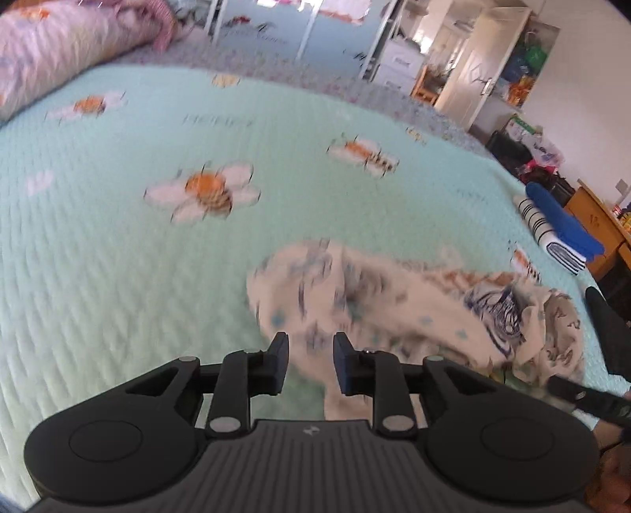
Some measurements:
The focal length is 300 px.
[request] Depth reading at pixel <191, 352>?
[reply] Approx. 18.9cm.
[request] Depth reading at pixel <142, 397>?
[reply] Approx. 6.4cm.
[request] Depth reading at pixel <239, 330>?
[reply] Approx. 21.4cm.
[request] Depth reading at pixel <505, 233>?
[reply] Approx. 52.2cm.
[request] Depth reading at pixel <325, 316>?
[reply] Approx. 18.6cm.
